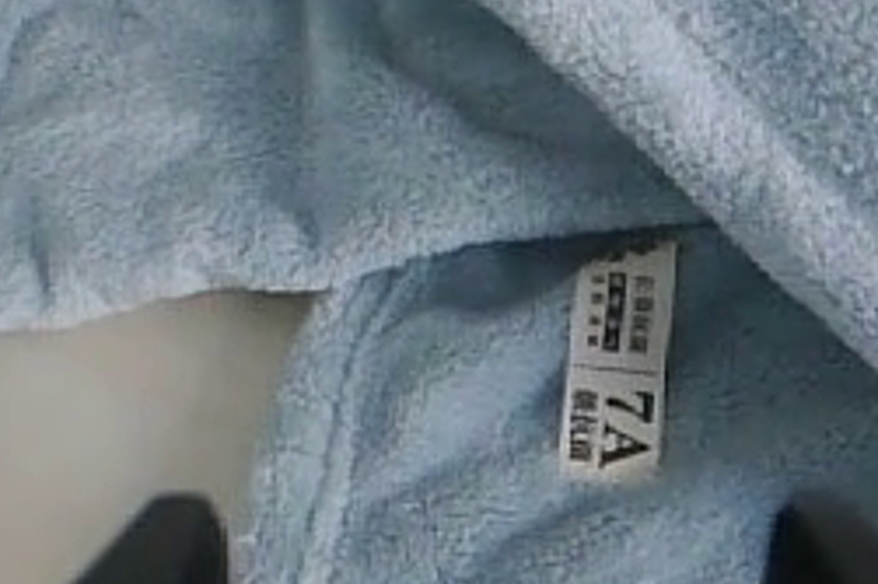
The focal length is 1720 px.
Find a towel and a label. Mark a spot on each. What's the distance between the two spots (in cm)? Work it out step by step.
Towel: pixel (736, 12), depth ≈ 34.0 cm
Label: pixel (627, 292), depth ≈ 36.3 cm
Offset across the image ≈ 6.0 cm
Depth offset = 36.3 - 34.0 = 2.3 cm
Straight-line distance = sqrt(offset across the image^2 + depth offset^2) = sqrt(6.0^2 + 2.3^2) = 6.4 cm
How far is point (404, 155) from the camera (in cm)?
37.9
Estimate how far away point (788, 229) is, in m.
0.323
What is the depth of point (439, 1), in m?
0.390
